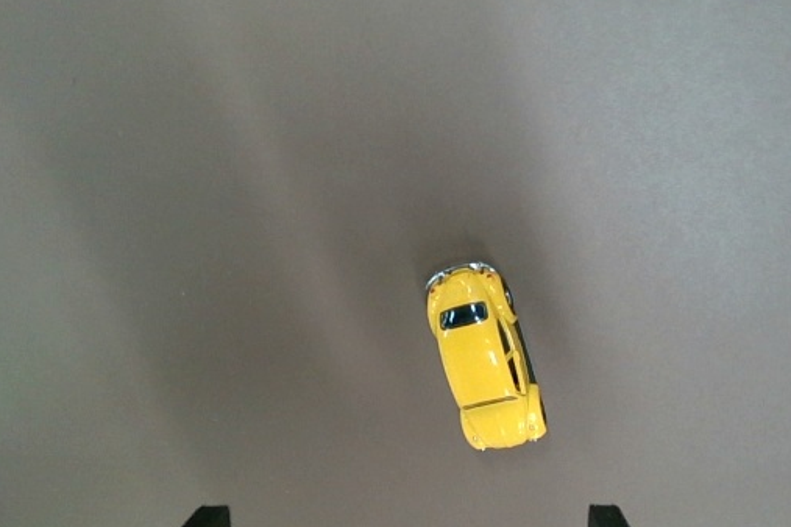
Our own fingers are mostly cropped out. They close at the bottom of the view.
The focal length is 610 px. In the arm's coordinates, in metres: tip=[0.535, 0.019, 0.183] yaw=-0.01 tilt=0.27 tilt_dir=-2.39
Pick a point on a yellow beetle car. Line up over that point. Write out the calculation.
Yellow beetle car: pixel (470, 306)
Where the gripper would land: (488, 327)
Gap right in the image ≈ -0.010 m
Gap up in the image ≈ 0.010 m
Image right, in the arm's axes = (cos(yaw), sin(yaw)) = (cos(-0.01), sin(-0.01)) = (1.000, -0.010)
Image up, in the arm's axes = (-sin(yaw), cos(yaw)) = (0.010, 1.000)
Move = gap right * image right + gap up * image up = -0.010 * (1.000, -0.010) + 0.010 * (0.010, 1.000) = (-0.010, 0.010) m
Target = tip + move = (0.535, 0.019) + (-0.010, 0.010) = (0.525, 0.029) m
Length of the move = sqrt((-0.010)^2 + 0.010^2) = 0.014 m
Lined up before the move (within 0.02 m)? 0.014 < 0.02, so yes
